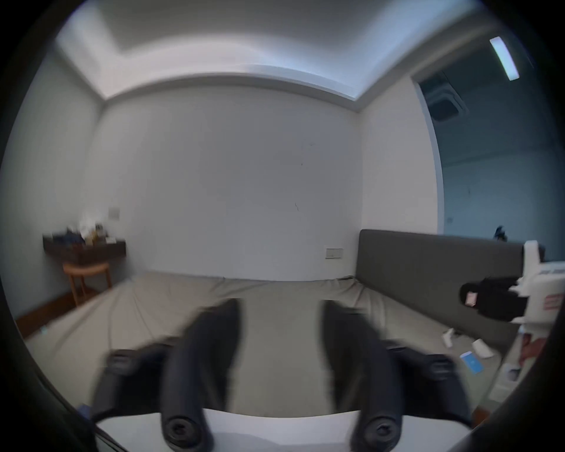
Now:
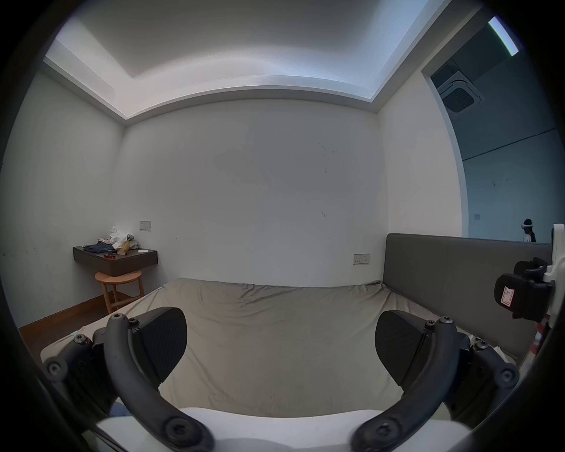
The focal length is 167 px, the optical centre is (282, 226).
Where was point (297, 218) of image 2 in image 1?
[270, 210]
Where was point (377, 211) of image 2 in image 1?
[351, 207]
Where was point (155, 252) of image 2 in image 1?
[124, 243]
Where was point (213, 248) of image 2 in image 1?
[183, 238]
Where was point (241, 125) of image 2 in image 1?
[220, 112]
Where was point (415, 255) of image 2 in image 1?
[388, 252]
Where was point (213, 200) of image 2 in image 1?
[185, 188]
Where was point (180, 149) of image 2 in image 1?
[155, 133]
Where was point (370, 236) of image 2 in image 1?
[343, 231]
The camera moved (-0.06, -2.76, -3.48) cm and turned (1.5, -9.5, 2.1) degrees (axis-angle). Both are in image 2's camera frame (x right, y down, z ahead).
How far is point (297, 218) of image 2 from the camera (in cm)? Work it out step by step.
Match in image 1: (270, 210)
Lens distortion: small
With the camera's turn undone = (270, 210) rotated by (-1.5, 9.5, -2.1) degrees = (297, 214)
Parallax in y = 214 − 218 = -4 px, too small to triangulate
Depth ≈ 141.6 cm
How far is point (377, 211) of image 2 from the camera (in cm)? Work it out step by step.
Match in image 1: (351, 207)
Lens distortion: too large to triangulate
Depth ≈ 142.8 cm
